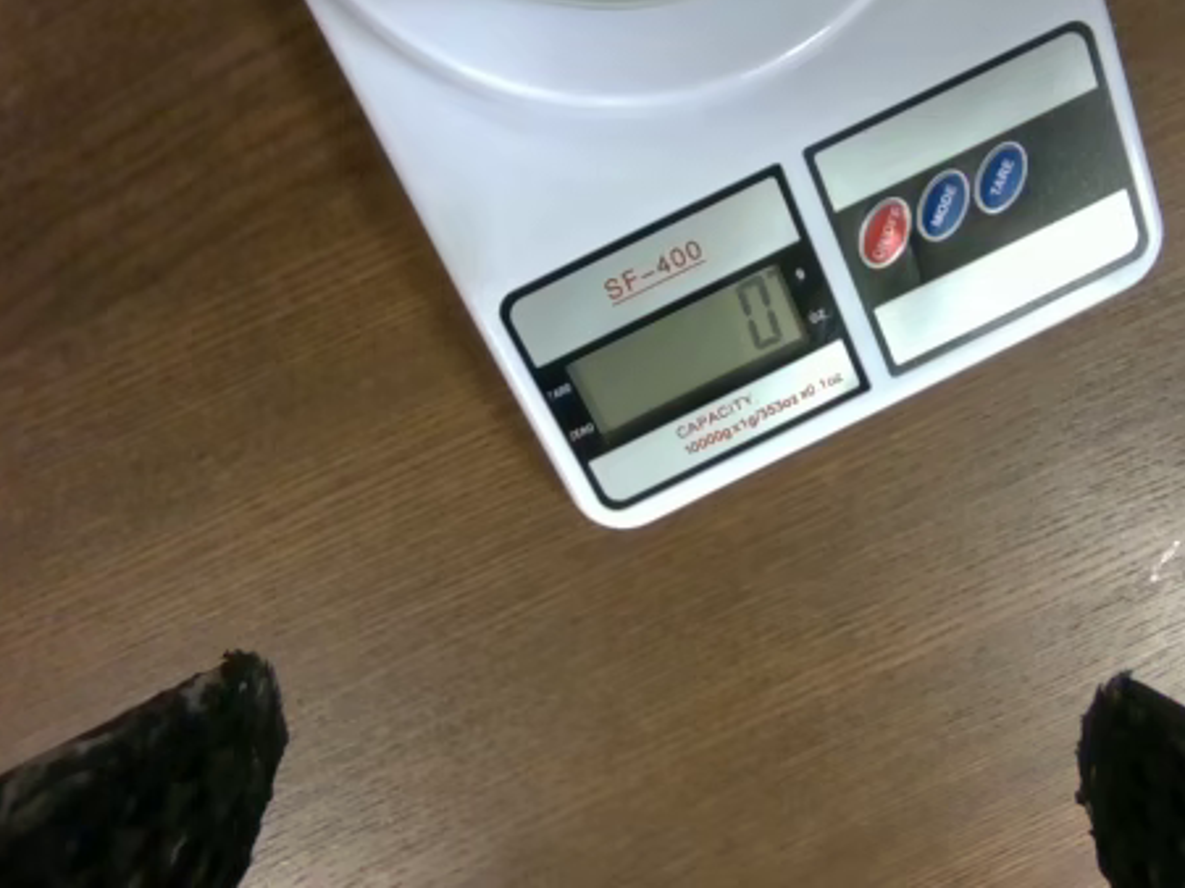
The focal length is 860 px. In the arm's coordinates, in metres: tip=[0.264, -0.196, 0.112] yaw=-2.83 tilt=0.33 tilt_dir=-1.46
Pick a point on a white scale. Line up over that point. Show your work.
White scale: at (776, 174)
Spot straight below the gripper: (662, 504)
Error right in the image ≈ 0.024 m
Error up in the image ≈ 0.073 m
Image right, in the arm's axes = (cos(yaw), sin(yaw)) = (cos(-2.83), sin(-2.83)) = (-0.952, -0.307)
Image up, in the arm's axes = (-sin(yaw), cos(yaw)) = (0.307, -0.952)
Move = error right × image right + error up × image up = 0.024 × (-0.952, -0.307) + 0.073 × (0.307, -0.952) = (0.000, -0.077) m
New position = tip + move = (0.264, -0.196) + (0.000, -0.077) = (0.264, -0.273) m
Length of the move = √(0.000² + (-0.077)²) = 0.077 m
Already lined up (within 0.02 m)? 0.077 ≥ 0.02, so no
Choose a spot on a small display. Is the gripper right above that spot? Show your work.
Small display: at (734, 327)
Spot straight below the gripper: (662, 504)
Error right in the image ≈ 0.015 m
Error up in the image ≈ 0.041 m
Image right, in the arm's axes = (cos(yaw), sin(yaw)) = (cos(-2.83), sin(-2.83)) = (-0.952, -0.307)
Image up, in the arm's axes = (-sin(yaw), cos(yaw)) = (0.307, -0.952)
Move = error right × image right + error up × image up = 0.015 × (-0.952, -0.307) + 0.041 × (0.307, -0.952) = (-0.002, -0.044) m
New position = tip + move = (0.264, -0.196) + (-0.002, -0.044) = (0.262, -0.240) m
Length of the move = √((-0.002)² + (-0.044)²) = 0.044 m
Lined up (within 0.02 m)? 0.044 ≥ 0.02, so no
